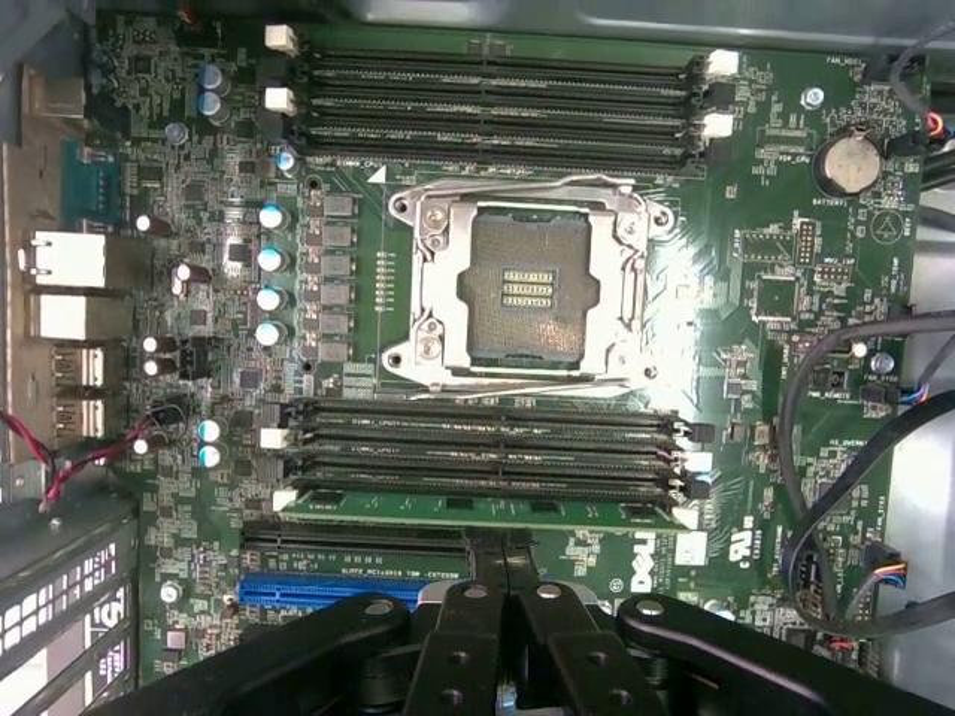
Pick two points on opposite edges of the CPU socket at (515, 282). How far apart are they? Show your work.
Physical span ~ 8.4 cm
Edges: (410, 279), (643, 286)
Span in the image = sqrt((643 - 410)**2 + (286 - 279)**2) = 233 px
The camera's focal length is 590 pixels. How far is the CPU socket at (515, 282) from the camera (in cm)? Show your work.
Distance from the camera = focal length * physical span / span in the image = 590 * 8.4 / 233 = 21.3 cm
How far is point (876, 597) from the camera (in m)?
0.23
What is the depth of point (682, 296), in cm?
21.5
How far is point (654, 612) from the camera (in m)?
0.10
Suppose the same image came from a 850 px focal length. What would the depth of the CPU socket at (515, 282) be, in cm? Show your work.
Distance from the camera = focal length * physical span / span in the image = 850 * 8.4 / 233 = 30.6 cm
